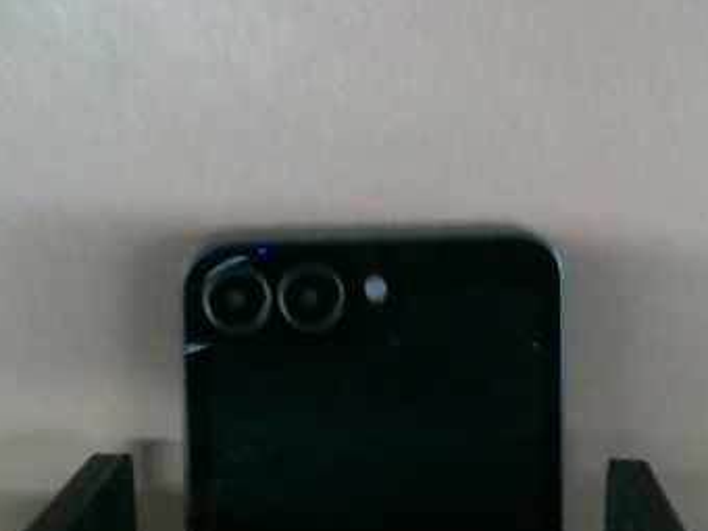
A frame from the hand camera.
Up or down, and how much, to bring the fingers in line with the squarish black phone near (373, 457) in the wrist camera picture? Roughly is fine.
Jog 0.01 m up.

